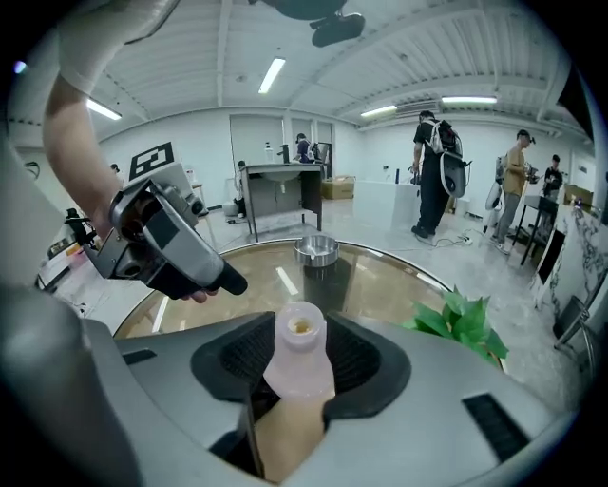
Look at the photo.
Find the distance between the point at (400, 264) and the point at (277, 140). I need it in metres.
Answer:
Approximately 4.90 m
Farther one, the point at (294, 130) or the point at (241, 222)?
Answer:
The point at (294, 130)
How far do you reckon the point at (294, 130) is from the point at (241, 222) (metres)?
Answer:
Approximately 3.69 m
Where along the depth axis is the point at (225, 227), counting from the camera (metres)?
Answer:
Approximately 2.12 m
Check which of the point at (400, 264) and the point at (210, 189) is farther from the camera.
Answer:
The point at (210, 189)
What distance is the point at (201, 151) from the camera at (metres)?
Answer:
Approximately 2.95 m
